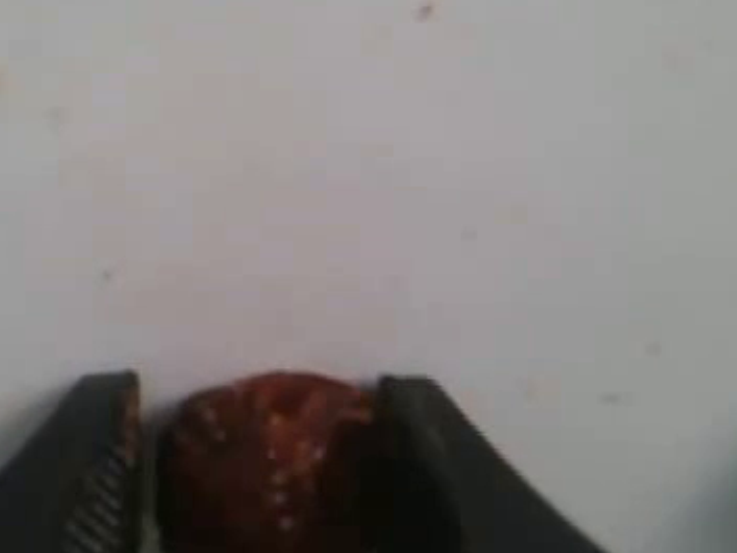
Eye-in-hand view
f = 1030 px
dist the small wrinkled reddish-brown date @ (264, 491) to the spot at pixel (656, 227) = 2.1 inches
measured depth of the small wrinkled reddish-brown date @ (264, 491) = 4.2 inches
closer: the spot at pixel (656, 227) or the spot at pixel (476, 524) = the spot at pixel (476, 524)
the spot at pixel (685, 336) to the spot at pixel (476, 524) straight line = 1.9 inches
